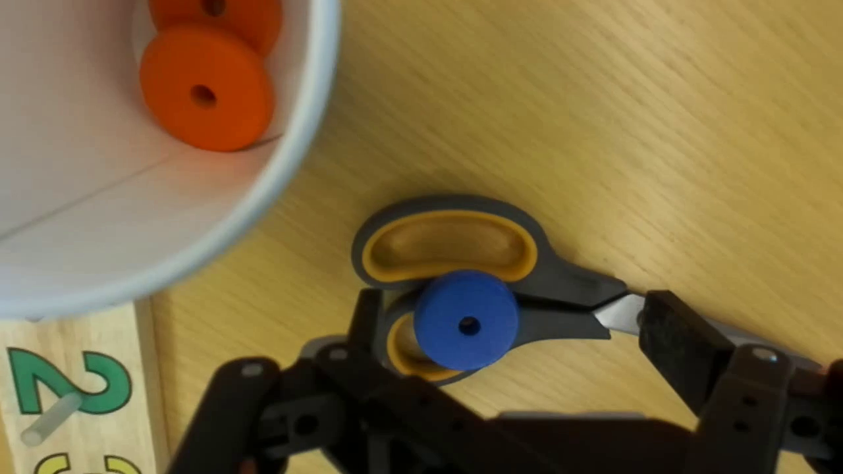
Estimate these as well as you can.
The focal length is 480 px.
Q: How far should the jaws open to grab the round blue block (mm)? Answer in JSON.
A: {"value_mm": 35}
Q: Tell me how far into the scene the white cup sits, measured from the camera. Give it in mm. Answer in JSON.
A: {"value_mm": 104}
